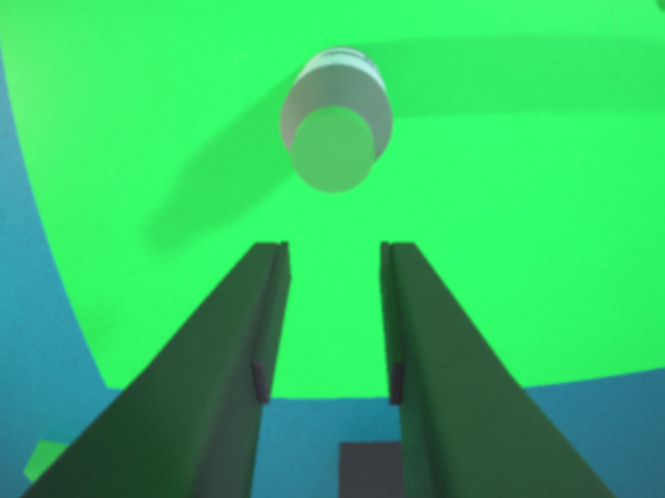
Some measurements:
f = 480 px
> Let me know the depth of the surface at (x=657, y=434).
About 168.3 centimetres.
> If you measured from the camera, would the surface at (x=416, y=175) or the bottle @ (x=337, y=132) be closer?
The bottle @ (x=337, y=132).
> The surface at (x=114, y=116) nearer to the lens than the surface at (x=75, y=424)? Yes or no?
Yes.
